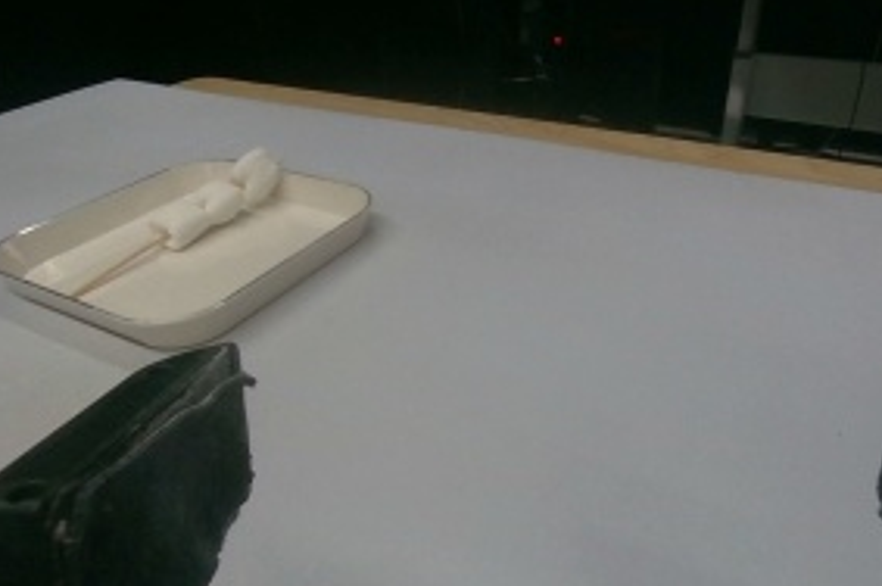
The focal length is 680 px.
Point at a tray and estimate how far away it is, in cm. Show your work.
Pixel: (191, 291)
Edge pixels: (57, 310), (352, 184)
Size in pixels = √((352 − 57)² + (310 − 184)²) = 321 px
Actual size ≈ 15.8 cm
Depth = focal length × actual size ÷ size in pixels = 680 × 15.8 ÷ 321 = 33.5 cm
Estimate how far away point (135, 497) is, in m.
0.063
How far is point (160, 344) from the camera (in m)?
0.282
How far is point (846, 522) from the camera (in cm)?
20.4
